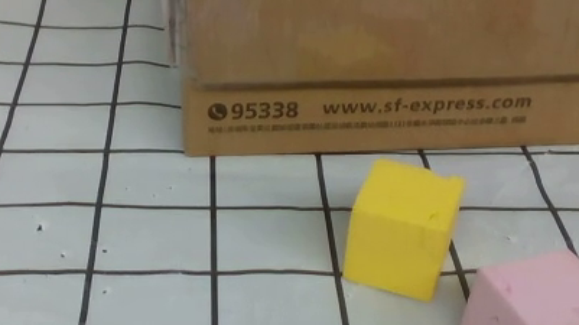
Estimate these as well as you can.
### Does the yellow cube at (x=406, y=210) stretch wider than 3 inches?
Nope

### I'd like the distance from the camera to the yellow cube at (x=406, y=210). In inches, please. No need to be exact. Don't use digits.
Thirteen inches

